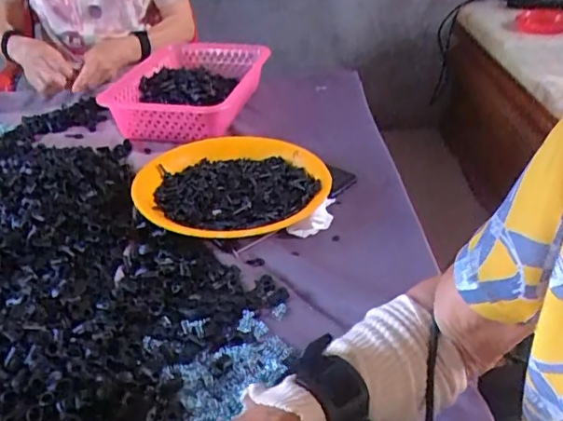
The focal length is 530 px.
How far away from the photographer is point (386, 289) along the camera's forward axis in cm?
59.4

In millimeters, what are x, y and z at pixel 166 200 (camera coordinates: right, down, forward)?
(-143, -12, 662)

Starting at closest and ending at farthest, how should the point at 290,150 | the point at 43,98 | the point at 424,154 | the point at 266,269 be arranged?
the point at 266,269
the point at 290,150
the point at 43,98
the point at 424,154

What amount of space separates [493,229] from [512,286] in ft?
0.111

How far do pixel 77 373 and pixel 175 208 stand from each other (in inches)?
10.51

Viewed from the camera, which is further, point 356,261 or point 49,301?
point 356,261

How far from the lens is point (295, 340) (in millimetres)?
501

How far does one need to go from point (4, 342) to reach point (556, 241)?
16.84 inches

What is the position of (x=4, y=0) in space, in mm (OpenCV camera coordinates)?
(-587, -445, 1125)

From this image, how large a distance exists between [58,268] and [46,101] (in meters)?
0.533

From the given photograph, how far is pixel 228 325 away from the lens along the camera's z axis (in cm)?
51.6

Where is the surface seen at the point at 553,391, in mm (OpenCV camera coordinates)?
(161, 107, 315)

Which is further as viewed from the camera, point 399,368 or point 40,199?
point 40,199

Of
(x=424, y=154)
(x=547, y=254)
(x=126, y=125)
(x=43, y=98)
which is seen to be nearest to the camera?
(x=547, y=254)

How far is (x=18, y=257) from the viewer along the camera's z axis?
0.579 m

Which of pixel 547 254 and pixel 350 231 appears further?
pixel 350 231

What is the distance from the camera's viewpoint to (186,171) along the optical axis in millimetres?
727

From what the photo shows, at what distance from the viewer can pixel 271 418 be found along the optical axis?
0.268 meters

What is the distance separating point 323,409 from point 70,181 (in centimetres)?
51.5

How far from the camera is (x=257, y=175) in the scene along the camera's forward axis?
0.707m

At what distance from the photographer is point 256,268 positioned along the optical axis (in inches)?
23.06

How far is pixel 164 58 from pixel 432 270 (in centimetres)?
66.0

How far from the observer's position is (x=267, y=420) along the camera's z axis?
26.7 cm
